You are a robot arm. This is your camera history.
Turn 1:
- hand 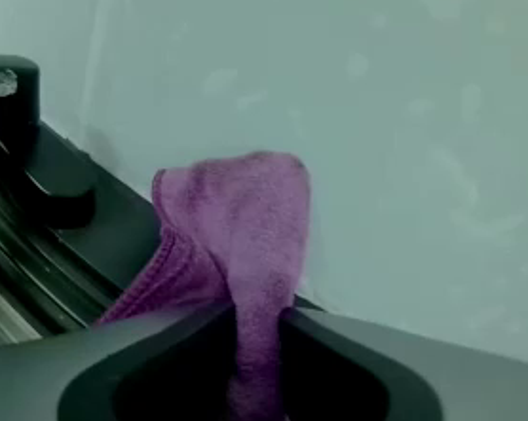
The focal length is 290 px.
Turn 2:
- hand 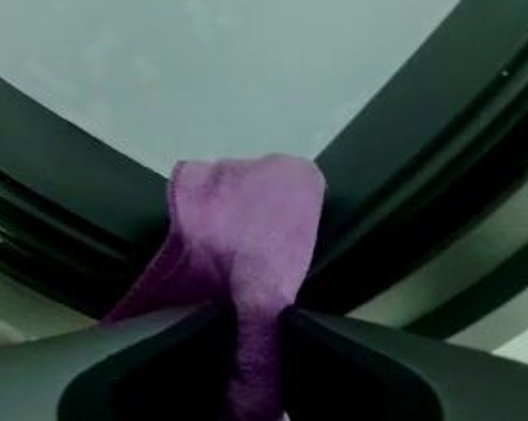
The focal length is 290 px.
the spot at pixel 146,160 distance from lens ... 15.3 cm.
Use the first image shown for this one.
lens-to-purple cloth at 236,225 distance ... 11.4 cm.
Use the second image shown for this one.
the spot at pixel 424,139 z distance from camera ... 9.5 cm.
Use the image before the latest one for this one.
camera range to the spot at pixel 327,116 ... 10.7 cm.
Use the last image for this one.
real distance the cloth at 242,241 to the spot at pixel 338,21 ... 10.5 cm.
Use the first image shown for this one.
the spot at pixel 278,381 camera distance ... 10.8 cm.
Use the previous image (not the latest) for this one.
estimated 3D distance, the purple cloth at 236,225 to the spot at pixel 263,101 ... 5.2 cm.
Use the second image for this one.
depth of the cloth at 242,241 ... 11.4 cm.
